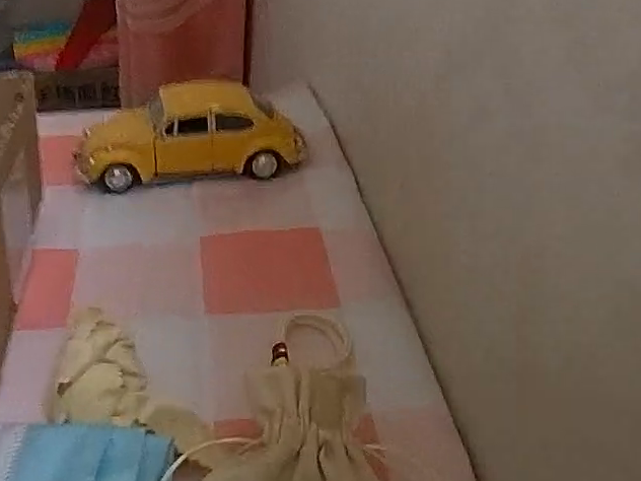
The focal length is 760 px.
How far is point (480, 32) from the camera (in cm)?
22.9
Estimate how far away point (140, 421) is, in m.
0.228
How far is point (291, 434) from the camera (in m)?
0.221
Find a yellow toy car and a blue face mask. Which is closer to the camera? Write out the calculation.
Yellow toy car: at (201, 128), depth ≈ 36.6 cm
Blue face mask: at (112, 467), depth ≈ 21.0 cm
Compare the depths: 21.0 < 36.6
Closer to the camera: blue face mask
